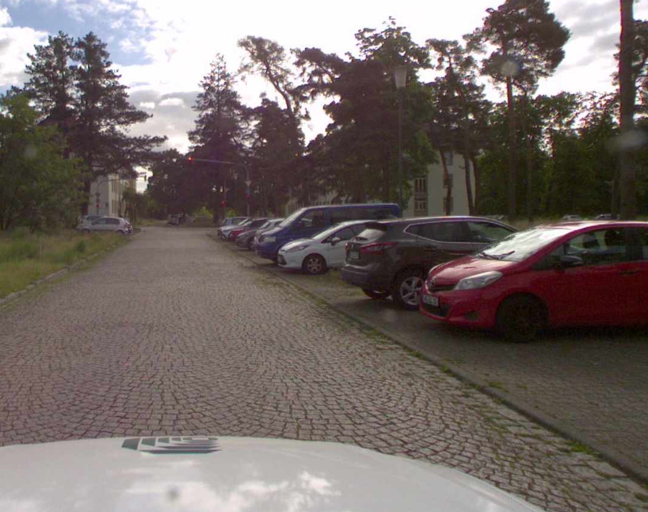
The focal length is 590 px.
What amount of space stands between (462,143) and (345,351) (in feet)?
241

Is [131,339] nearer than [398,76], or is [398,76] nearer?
[131,339]

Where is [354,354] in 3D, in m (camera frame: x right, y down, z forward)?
(0.26, 1.11, 7.23)

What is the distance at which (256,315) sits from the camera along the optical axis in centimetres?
935

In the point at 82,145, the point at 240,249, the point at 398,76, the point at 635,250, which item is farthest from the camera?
the point at 82,145

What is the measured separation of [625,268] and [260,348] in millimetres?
4696

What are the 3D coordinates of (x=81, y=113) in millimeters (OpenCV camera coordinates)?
(-23437, -13712, 52669)

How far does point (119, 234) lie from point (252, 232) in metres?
14.3

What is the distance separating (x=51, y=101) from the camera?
2056 inches

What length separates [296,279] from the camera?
1622 centimetres

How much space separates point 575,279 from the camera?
27.8 feet

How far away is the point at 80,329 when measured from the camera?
7573 millimetres

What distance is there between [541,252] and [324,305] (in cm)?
413

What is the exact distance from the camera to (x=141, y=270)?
16.6 metres

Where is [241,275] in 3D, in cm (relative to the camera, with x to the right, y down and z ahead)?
(-241, 54, 1650)

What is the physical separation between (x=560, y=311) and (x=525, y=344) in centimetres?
61

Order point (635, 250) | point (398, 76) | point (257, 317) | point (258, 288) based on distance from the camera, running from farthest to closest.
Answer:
point (398, 76) → point (258, 288) → point (635, 250) → point (257, 317)

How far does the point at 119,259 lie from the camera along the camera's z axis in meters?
21.0

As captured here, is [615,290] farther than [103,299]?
No

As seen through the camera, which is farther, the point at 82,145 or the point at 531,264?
the point at 82,145

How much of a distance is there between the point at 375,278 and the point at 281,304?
1702 millimetres

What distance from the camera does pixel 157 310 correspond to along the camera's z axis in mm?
9446

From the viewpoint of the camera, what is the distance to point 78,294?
36.9 feet
